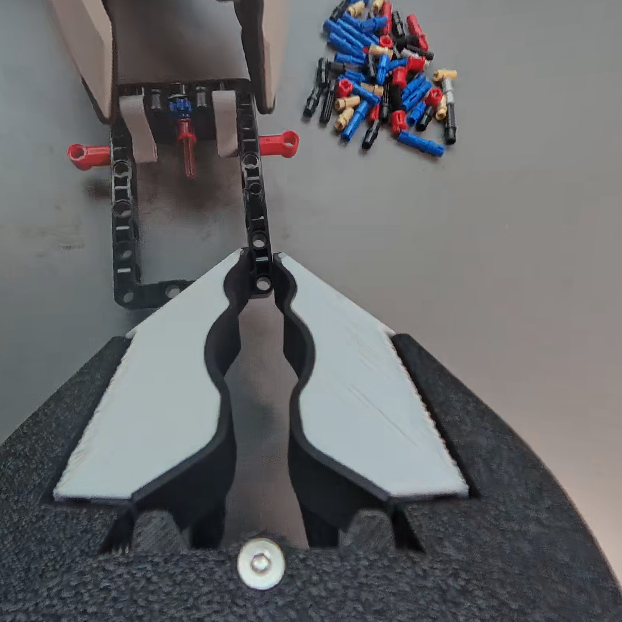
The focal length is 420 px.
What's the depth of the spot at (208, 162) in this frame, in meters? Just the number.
0.175
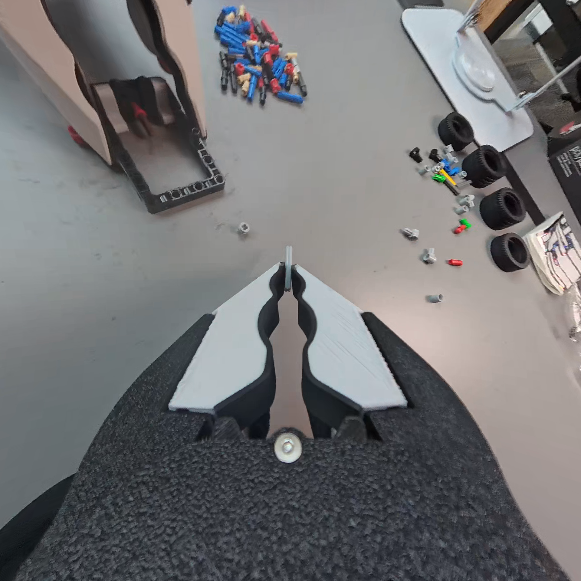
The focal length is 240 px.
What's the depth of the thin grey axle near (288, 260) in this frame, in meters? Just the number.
0.143
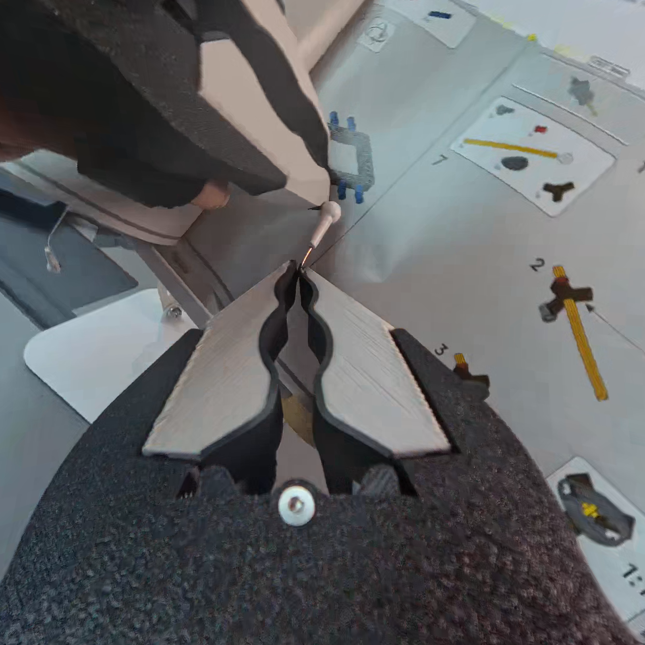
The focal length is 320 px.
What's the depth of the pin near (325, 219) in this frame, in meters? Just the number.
0.151
